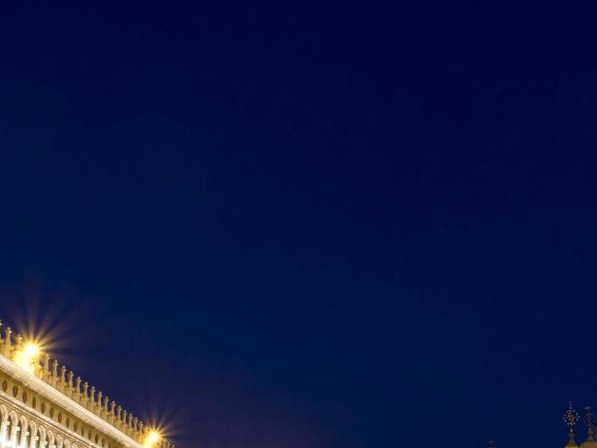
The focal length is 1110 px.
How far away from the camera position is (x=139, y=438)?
7832 centimetres

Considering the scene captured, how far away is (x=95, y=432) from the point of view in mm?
69530

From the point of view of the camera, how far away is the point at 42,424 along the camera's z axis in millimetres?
60586

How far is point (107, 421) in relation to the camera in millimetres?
70704

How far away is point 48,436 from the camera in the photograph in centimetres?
6125
